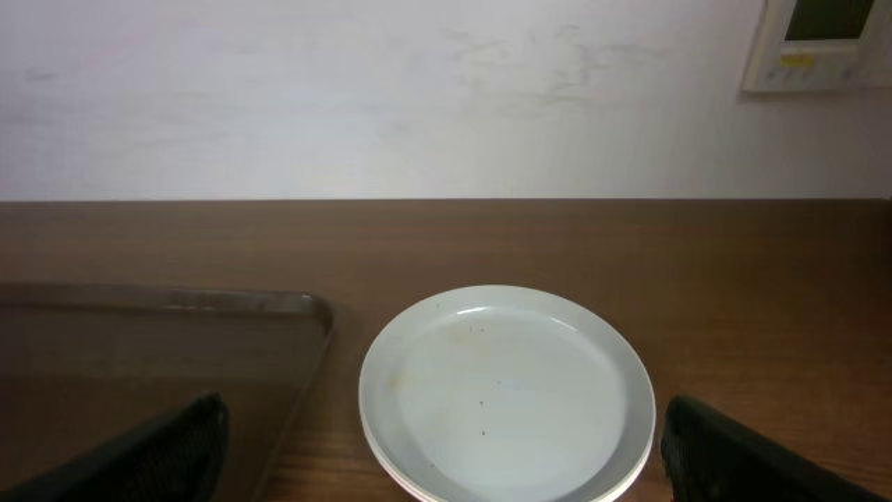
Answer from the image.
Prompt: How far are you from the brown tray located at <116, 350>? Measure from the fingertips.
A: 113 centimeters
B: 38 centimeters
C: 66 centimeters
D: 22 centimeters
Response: B: 38 centimeters

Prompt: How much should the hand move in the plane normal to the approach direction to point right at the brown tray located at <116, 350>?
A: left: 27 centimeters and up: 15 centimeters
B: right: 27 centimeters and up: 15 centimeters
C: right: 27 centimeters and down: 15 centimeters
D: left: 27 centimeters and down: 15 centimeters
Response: D: left: 27 centimeters and down: 15 centimeters

